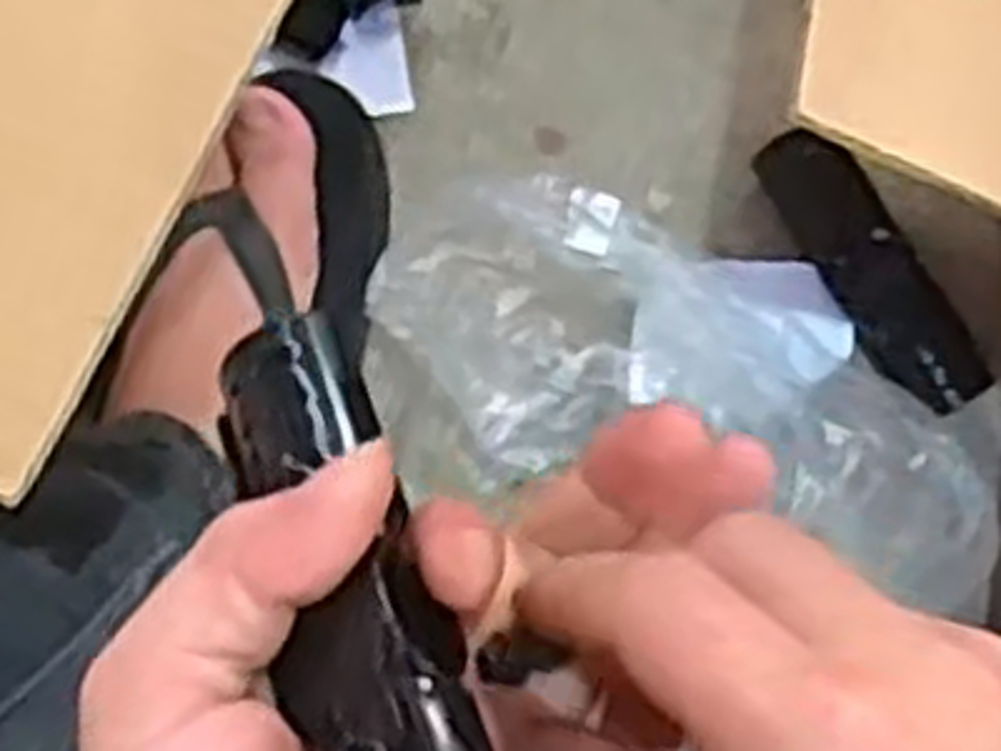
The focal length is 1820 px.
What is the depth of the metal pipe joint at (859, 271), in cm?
73.0
